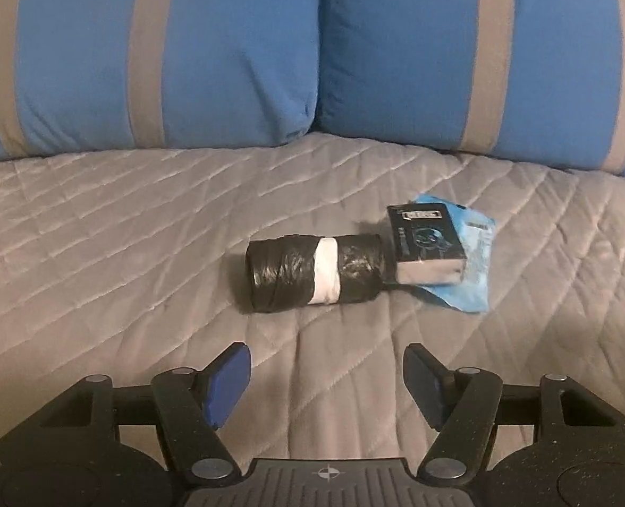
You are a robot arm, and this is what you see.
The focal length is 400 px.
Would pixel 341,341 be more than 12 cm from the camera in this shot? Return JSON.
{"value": true}

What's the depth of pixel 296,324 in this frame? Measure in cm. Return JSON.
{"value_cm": 25.2}

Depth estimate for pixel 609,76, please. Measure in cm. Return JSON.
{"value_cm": 35.5}

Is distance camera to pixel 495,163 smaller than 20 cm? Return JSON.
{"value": false}

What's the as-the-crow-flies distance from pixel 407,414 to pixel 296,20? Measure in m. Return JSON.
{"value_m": 0.397}

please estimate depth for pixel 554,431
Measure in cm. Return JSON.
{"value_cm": 6.3}

